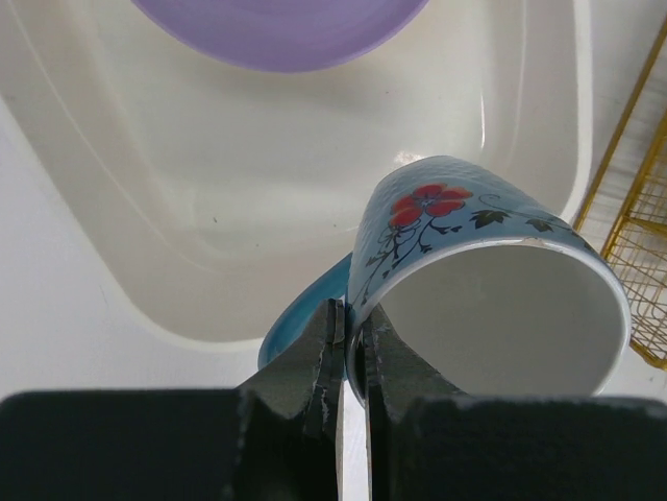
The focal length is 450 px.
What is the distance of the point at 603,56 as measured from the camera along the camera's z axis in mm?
290

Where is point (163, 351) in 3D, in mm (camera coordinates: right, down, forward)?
(-135, 80, 366)

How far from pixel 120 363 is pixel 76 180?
18.1cm

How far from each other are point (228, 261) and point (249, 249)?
18 millimetres

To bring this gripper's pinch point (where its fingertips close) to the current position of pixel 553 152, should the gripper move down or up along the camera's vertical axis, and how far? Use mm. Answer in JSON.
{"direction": "up", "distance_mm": 76}

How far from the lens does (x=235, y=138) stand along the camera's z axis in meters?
0.301

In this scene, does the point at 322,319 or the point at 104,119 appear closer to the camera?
the point at 322,319

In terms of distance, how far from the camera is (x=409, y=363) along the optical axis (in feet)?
0.294

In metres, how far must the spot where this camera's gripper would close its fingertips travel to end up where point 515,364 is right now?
0.058

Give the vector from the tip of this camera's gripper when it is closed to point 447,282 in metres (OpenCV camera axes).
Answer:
(0.036, -0.008, 0.022)

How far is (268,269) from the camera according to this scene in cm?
34.0

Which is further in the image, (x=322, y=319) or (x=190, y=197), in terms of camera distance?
(x=190, y=197)

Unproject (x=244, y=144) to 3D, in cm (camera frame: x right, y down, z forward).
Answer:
(-5.8, -7.0, 30.3)

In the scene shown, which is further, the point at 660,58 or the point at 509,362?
the point at 660,58

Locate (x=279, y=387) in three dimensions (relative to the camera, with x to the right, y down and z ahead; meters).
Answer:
(-0.009, 0.024, 0.078)

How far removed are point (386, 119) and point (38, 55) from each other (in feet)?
0.647

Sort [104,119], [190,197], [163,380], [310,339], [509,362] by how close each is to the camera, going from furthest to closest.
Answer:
[163,380], [190,197], [104,119], [509,362], [310,339]

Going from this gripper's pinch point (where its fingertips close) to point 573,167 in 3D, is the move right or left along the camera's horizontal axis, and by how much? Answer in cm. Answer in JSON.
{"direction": "right", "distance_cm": 12.3}

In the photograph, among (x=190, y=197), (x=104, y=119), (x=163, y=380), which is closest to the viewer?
(x=104, y=119)

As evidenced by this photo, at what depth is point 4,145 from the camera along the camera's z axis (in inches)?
11.84

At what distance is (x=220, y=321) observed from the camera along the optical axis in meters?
0.283

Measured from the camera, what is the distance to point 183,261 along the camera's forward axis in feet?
1.033

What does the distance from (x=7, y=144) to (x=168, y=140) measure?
101 mm

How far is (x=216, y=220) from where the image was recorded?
0.322m

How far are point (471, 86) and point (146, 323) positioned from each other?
248mm

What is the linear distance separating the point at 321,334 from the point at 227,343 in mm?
175

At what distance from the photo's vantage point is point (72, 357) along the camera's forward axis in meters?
0.365
